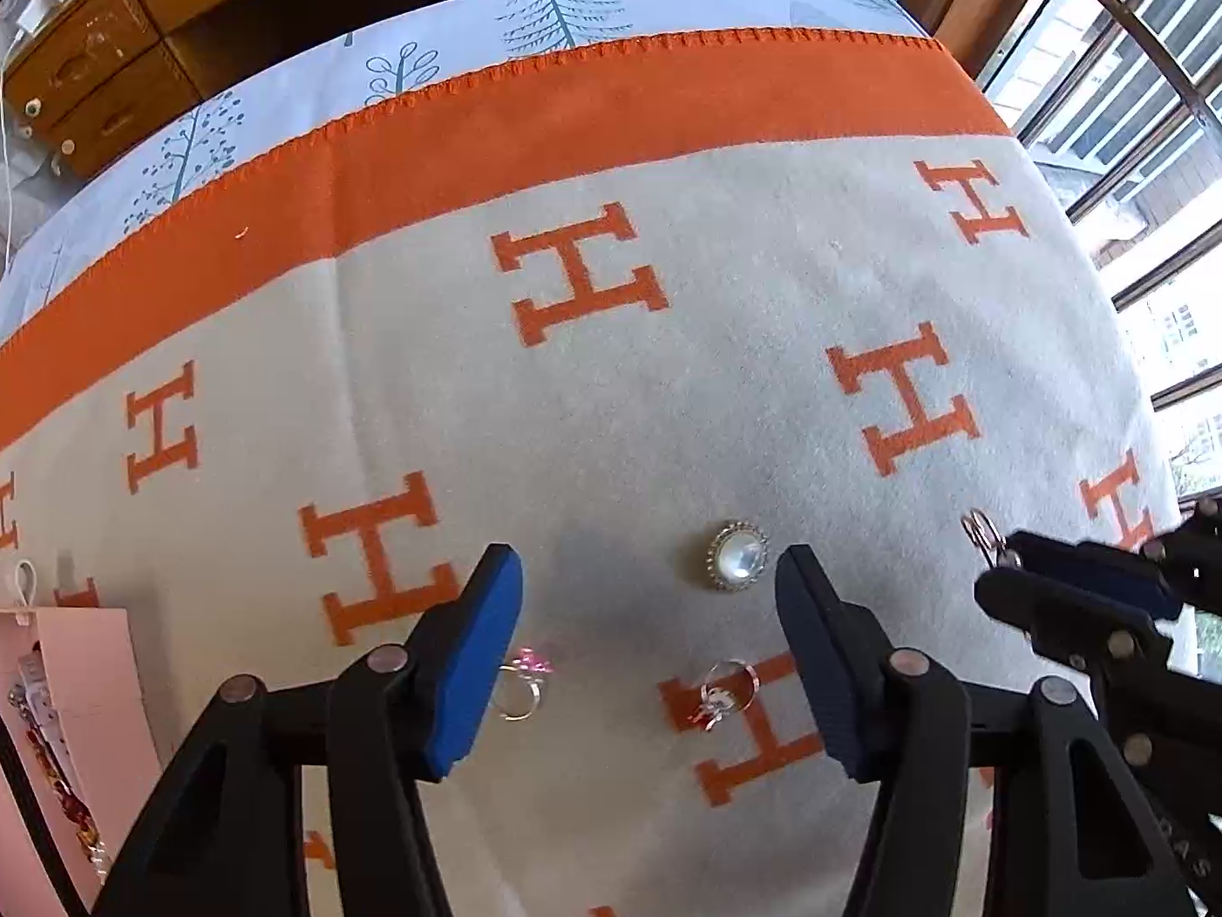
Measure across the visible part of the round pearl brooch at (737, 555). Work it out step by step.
Actual size ≈ 2.0 cm
Endpoints: (732, 590), (742, 522)
Size in the image = √((742 − 732)² + (590 − 522)²) = 69 px
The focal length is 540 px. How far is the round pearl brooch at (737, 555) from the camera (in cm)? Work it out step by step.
Distance from the camera = focal length × actual size / size in the image = 540 × 2.0 / 69 = 15.7 cm
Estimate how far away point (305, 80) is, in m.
0.192
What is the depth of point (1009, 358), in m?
0.168
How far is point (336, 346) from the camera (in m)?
0.155
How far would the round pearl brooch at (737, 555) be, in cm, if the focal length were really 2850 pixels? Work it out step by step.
Distance from the camera = focal length × actual size / size in the image = 2850 × 2.0 / 69 = 82.6 cm
